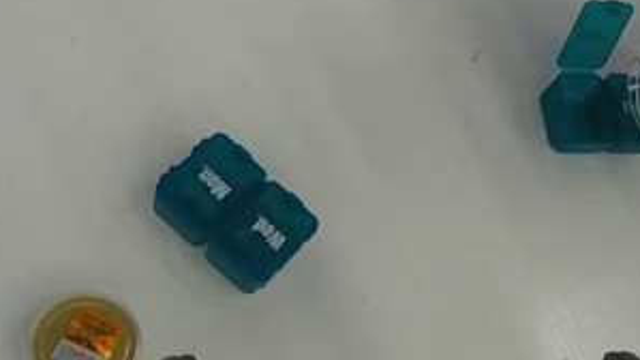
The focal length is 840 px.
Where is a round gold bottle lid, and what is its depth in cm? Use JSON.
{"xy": [88, 333], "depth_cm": 30.4}
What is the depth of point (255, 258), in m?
0.326
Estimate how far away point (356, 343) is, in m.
0.355
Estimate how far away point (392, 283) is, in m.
0.369
